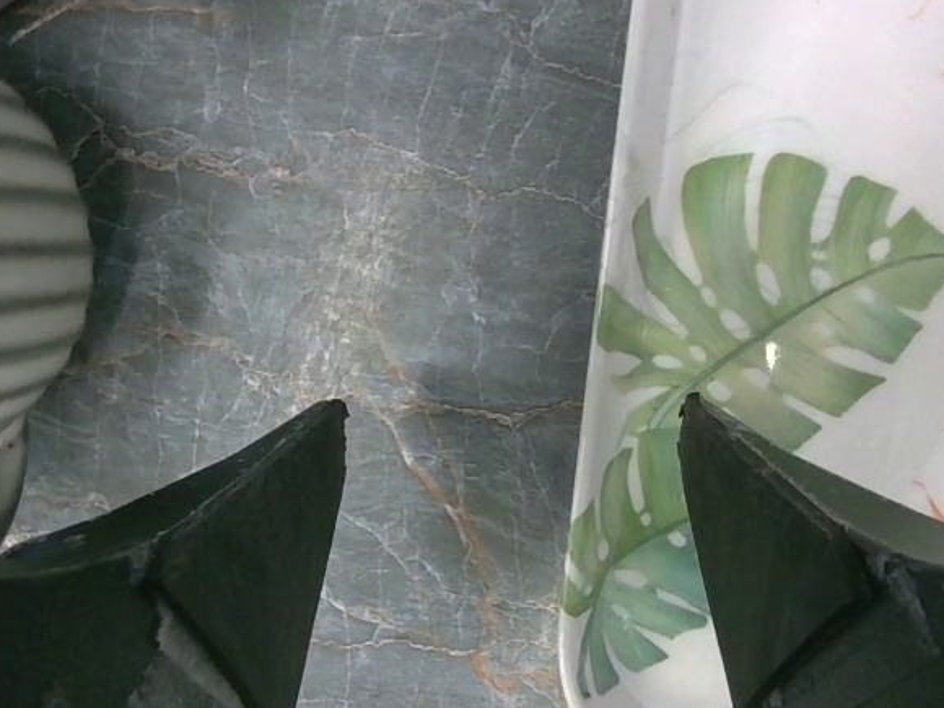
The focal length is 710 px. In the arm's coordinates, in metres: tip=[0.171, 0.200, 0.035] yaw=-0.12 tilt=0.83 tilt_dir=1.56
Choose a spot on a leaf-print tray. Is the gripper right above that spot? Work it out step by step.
Leaf-print tray: pixel (889, 96)
Spot straight below the gripper: (525, 395)
Offset right in the image ≈ 0.083 m
Offset up in the image ≈ 0.070 m
Image right, in the arm's axes = (cos(yaw), sin(yaw)) = (cos(-0.12), sin(-0.12)) = (0.993, -0.120)
Image up, in the arm's axes = (-sin(yaw), cos(yaw)) = (0.120, 0.993)
Move = offset right · image right + offset up · image up = 0.083 · (0.993, -0.120) + 0.070 · (0.120, 0.993) = (0.091, 0.060) m
New position = tip + move = (0.171, 0.200) + (0.091, 0.060) = (0.262, 0.260) m
Length of the move = √(0.091² + 0.060²) = 0.109 m
Lined up (within 0.02 m)? 0.109 ≥ 0.02, so no
